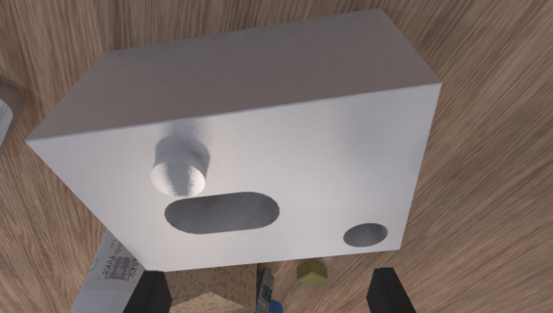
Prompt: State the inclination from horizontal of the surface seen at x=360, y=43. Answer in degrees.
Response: 90

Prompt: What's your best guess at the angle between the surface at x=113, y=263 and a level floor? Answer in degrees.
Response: 90

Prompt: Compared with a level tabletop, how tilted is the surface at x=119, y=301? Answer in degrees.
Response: 90

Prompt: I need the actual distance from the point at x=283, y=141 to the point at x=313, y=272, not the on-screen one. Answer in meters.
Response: 0.24

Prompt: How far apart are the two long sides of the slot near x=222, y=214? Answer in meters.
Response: 0.03

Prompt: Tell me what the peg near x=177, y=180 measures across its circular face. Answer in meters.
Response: 0.02

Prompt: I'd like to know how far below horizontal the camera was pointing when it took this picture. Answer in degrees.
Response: 47

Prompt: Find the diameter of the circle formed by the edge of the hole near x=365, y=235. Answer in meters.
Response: 0.02

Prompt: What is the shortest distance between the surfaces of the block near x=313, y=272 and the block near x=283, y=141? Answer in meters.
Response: 0.14

